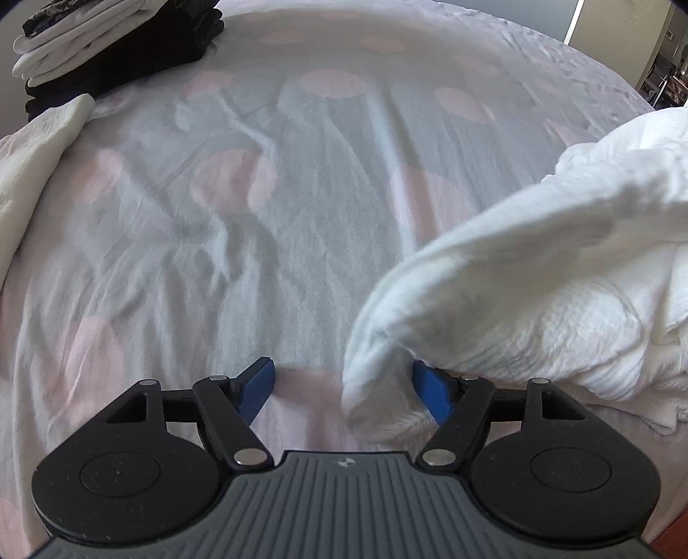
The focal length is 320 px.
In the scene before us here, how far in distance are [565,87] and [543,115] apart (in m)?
0.226

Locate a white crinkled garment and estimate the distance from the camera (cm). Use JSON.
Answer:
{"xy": [538, 267], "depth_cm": 12.1}

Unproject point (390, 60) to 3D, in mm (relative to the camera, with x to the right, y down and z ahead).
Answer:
(59, -299, 341)

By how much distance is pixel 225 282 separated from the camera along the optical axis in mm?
181

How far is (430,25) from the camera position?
0.478m

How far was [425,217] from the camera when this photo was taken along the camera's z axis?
212 millimetres

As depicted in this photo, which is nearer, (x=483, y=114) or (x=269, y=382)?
(x=269, y=382)

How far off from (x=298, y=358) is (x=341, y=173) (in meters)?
0.139

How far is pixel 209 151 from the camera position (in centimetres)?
23.6

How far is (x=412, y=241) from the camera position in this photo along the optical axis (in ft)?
0.662

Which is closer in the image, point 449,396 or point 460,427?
point 460,427

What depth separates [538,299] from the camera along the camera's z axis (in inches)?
4.87

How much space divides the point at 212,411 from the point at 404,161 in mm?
225

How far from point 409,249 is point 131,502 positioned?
0.622 ft

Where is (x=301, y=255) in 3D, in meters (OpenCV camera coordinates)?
(-0.026, -0.020, 0.192)

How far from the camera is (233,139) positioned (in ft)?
0.803

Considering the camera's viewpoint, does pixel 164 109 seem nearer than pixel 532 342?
No

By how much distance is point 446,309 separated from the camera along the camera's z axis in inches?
4.77
